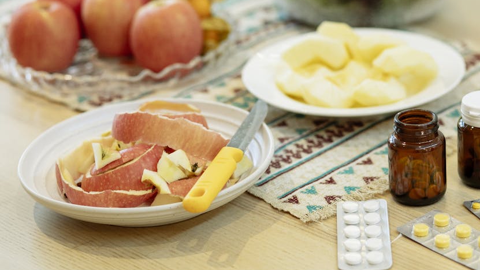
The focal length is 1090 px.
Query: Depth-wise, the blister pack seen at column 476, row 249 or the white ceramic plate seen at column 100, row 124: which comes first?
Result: The blister pack is in front.
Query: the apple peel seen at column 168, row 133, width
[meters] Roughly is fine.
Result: It measures about 0.02 m.
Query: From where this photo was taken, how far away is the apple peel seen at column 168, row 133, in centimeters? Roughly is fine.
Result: 87 cm or so.
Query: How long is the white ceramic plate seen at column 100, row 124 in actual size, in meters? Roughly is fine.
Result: It's about 0.21 m long.
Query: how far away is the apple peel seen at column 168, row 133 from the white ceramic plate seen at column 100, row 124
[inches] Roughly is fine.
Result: Around 5 in.
